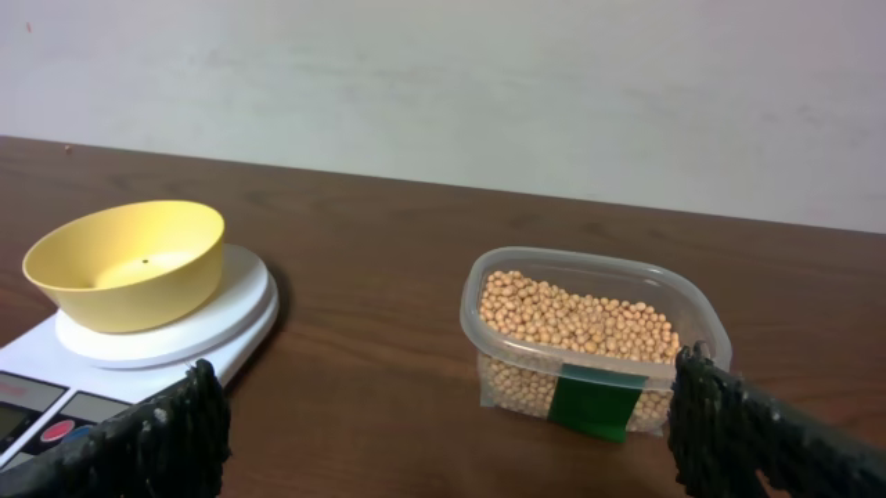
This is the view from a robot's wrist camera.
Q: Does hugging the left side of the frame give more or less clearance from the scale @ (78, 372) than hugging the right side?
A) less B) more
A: A
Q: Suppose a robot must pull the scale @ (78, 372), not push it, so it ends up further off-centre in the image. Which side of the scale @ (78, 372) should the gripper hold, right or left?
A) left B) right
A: A
